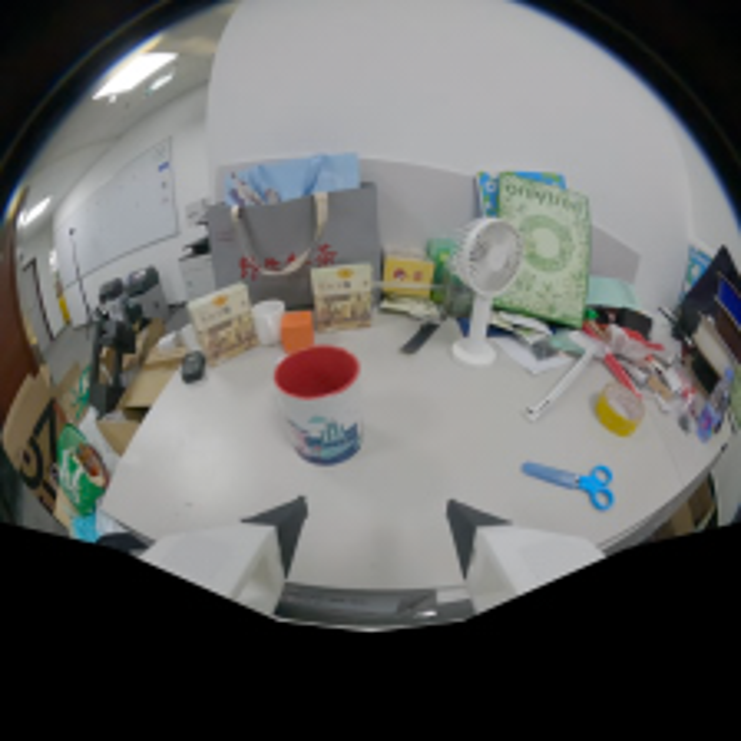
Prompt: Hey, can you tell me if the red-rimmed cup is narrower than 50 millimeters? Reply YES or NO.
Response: NO

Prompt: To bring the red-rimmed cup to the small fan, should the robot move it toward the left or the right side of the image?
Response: Right

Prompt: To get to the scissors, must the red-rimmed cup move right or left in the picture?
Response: Right

